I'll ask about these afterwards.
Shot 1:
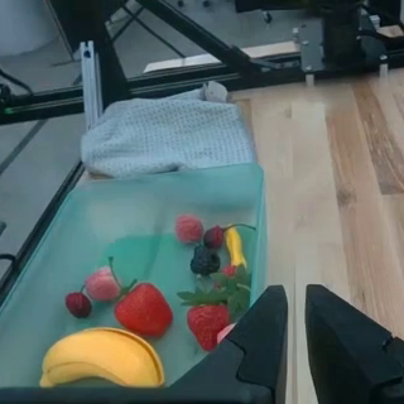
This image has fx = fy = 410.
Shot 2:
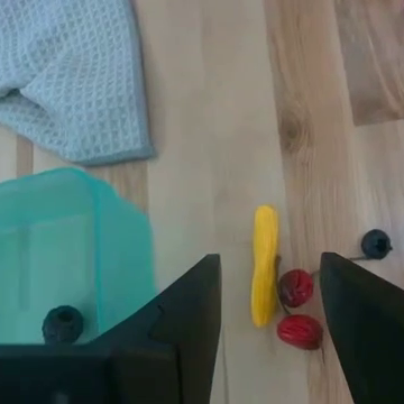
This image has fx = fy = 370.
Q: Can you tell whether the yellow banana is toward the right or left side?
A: right
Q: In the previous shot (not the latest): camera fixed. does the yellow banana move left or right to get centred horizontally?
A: right
